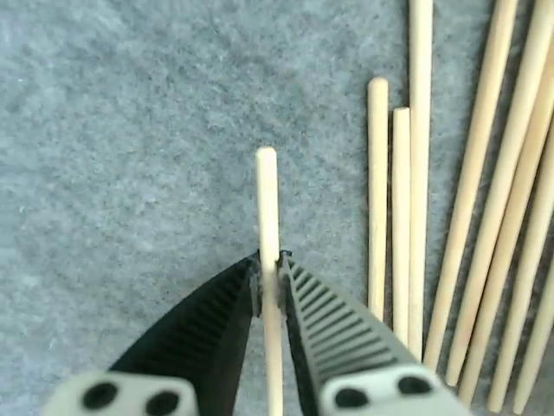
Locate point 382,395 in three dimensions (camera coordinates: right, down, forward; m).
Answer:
(0.019, 0.034, 0.072)

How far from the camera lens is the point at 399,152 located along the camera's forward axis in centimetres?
12.1

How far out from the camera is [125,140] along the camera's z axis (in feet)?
0.416

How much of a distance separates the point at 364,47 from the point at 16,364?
0.195 meters

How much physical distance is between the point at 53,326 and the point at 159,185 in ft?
0.274

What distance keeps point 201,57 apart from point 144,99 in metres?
0.022

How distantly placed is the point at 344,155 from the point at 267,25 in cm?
4.5

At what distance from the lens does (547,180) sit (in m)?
0.123

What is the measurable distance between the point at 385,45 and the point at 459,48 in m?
0.021

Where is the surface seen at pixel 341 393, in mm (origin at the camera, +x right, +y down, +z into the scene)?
(12, 35, 74)

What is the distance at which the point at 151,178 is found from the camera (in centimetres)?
13.2

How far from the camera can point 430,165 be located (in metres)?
0.127

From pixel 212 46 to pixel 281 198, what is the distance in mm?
52

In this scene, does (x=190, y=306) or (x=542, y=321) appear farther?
(x=542, y=321)

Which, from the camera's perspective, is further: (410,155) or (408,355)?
(410,155)

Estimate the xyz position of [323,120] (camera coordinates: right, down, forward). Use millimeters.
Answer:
(14, -27, 121)

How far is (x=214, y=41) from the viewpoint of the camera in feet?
0.368

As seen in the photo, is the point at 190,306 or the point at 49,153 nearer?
the point at 190,306

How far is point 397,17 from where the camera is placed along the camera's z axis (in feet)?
0.353

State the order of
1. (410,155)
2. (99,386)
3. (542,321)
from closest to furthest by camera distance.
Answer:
1. (99,386)
2. (410,155)
3. (542,321)

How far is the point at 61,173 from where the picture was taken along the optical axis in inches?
5.23

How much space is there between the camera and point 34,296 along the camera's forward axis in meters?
0.157

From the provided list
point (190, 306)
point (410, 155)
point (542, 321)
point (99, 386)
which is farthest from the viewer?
point (542, 321)
